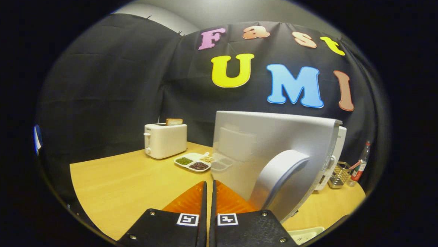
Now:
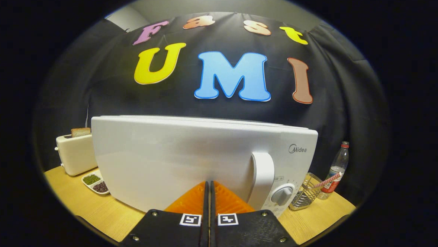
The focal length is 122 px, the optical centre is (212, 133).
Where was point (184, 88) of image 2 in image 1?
[257, 93]
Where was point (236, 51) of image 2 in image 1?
[295, 64]
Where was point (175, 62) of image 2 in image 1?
[249, 71]
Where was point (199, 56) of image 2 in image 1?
[267, 67]
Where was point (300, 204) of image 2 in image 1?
[336, 183]
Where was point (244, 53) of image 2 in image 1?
[302, 67]
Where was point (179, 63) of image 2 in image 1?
[251, 72]
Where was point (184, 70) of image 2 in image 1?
[255, 78]
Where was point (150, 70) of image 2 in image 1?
[228, 75]
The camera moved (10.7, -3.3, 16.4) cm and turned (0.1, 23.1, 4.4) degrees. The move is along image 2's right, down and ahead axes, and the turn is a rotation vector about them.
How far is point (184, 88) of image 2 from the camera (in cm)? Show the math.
In image 1: (257, 93)
Lens distortion: too large to triangulate
Depth by eye ≈ 48.3 cm
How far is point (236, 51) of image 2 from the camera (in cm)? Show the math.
In image 1: (295, 64)
Lens distortion: too large to triangulate
Depth by eye ≈ 45.1 cm
